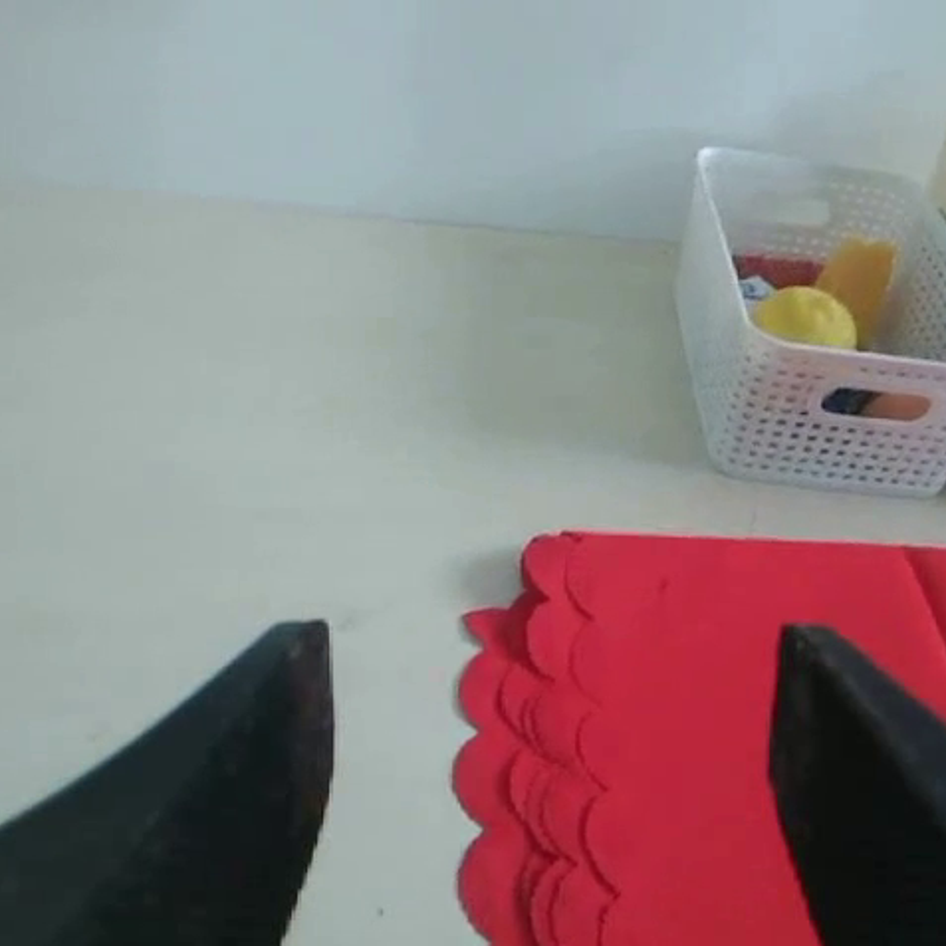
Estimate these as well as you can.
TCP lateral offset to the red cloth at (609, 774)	0.020 m to the right
